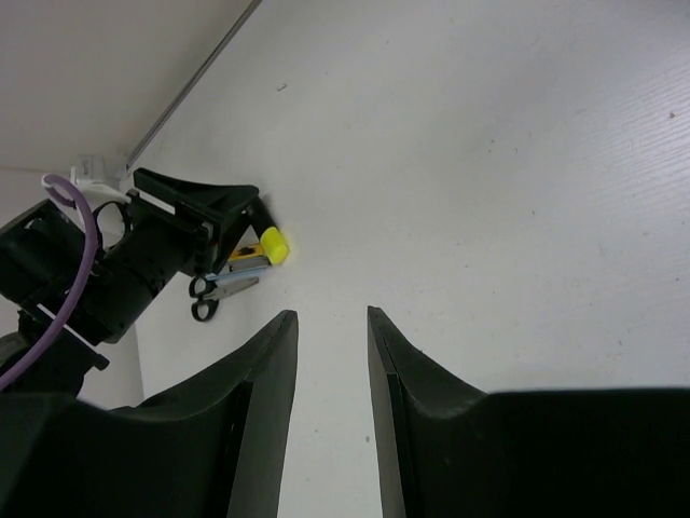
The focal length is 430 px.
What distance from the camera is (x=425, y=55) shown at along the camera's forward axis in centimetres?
33.7

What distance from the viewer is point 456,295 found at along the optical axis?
319mm

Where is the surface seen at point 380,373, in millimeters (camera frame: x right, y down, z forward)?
(8, 25, 97)

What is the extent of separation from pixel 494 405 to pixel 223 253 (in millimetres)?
449

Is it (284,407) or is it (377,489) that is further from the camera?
(377,489)

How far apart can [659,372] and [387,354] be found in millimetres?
213

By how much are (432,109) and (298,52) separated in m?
0.193

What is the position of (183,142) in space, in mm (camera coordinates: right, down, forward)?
(-243, -177, 631)

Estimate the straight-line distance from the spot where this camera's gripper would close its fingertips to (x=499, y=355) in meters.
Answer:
0.190

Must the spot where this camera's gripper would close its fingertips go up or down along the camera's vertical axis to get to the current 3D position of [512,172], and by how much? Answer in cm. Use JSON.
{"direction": "up", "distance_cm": 8.0}

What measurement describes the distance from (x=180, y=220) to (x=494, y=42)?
11.87 inches

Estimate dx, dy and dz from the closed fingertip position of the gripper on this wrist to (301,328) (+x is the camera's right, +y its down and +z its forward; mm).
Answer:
(-42, 50, 296)

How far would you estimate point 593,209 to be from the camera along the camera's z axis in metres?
0.254

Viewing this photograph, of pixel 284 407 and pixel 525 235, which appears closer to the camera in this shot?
pixel 284 407

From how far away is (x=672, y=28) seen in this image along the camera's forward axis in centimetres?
22.7

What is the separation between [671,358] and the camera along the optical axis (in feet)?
0.749

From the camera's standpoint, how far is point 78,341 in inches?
12.52

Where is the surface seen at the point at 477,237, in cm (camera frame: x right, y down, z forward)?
(9.4, -1.7, 30.8)

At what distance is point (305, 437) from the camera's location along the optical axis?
44.2 centimetres

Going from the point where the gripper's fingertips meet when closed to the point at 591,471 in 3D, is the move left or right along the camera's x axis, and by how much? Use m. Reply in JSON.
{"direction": "right", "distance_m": 0.022}

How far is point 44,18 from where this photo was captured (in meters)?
0.470

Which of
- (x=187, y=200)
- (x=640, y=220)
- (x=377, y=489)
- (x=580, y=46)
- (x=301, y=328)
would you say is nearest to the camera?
(x=640, y=220)

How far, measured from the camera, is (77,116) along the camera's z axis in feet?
2.102

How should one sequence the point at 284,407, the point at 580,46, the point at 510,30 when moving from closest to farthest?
1. the point at 284,407
2. the point at 580,46
3. the point at 510,30

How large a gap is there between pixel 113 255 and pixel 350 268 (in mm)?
205

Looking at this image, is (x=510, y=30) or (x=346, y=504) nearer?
(x=510, y=30)

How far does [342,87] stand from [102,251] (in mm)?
257
